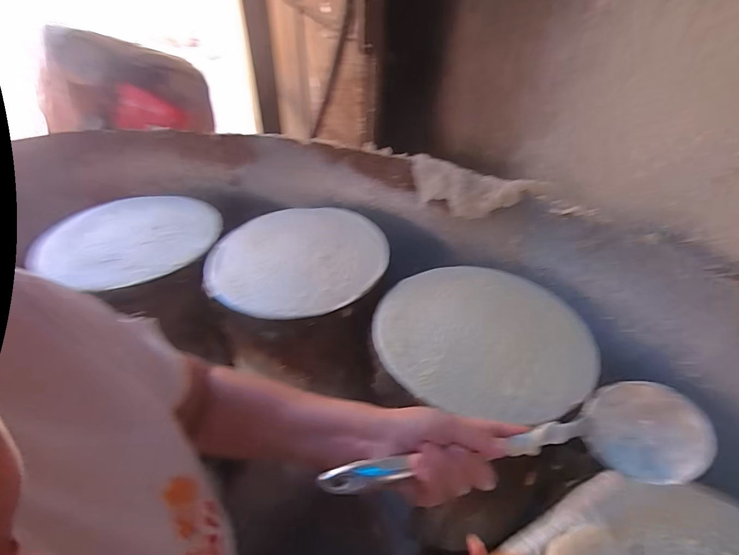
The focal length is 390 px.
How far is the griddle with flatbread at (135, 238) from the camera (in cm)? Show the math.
Opposite edges: (26, 268), (222, 219)
Actual size ≈ 47.5 cm
Size in the image = √((222 - 26)² + (268 - 219)²) = 202 px
Distance from the camera = focal length · actual size / size in the image = 390 · 47.5 / 202 = 91.7 cm
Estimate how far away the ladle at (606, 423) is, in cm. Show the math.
Opposite edges: (319, 476), (712, 463)
Actual size ≈ 34.1 cm
Size in the image = √((712 - 319)² + (476 - 463)²) = 393 px
Distance from the camera = focal length · actual size / size in the image = 390 · 34.1 / 393 = 33.8 cm
